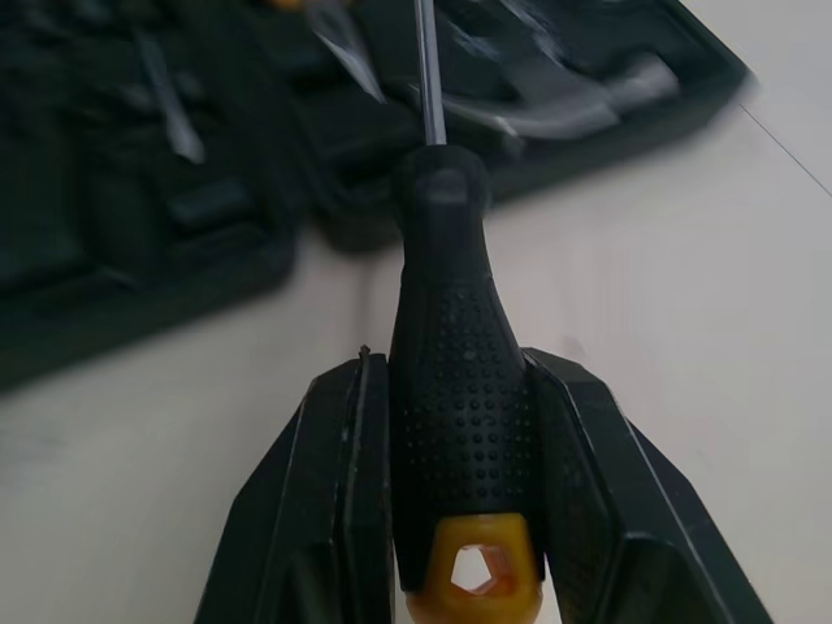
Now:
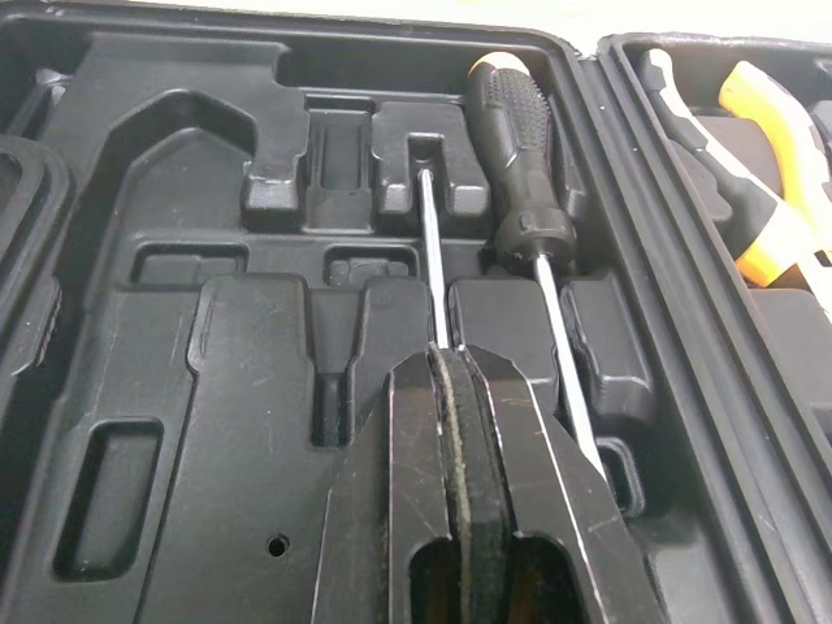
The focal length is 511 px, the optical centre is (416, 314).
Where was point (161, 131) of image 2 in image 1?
out of view
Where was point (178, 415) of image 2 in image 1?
out of view
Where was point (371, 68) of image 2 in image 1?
out of view
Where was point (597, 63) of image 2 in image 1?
out of view
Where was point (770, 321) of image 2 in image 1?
[273, 44]
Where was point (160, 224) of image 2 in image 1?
out of view
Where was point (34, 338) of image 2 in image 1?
out of view
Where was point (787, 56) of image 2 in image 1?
out of view
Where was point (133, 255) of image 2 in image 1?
out of view
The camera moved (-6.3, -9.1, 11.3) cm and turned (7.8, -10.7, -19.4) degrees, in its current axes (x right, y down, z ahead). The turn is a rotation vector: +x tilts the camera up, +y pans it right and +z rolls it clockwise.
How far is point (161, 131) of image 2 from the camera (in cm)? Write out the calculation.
Match in image 1: out of view, so can't triangulate
Depth by eye ≈ 15.2 cm
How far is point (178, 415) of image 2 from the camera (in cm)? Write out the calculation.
Match in image 1: out of view, so can't triangulate
Depth by eye ≈ 10.8 cm
